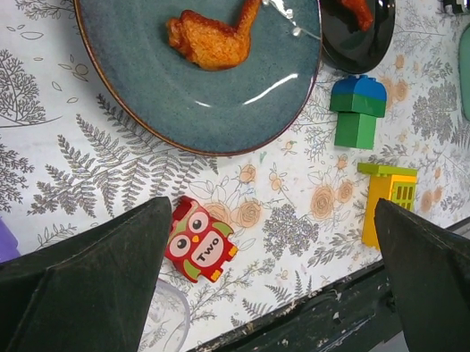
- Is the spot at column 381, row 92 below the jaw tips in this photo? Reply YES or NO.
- NO.
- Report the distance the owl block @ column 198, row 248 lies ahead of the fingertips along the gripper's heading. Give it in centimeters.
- 4.9 cm.
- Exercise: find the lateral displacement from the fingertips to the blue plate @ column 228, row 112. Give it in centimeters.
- 4.0 cm left.
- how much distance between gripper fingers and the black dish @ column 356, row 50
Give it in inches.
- 11.9 in.
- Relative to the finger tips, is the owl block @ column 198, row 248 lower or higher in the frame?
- Lower.
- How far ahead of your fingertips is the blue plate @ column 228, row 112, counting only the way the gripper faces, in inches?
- 5.5 in.
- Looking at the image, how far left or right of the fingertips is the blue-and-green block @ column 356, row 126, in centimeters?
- 8.8 cm right.
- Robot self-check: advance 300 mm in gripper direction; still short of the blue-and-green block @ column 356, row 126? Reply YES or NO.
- NO.
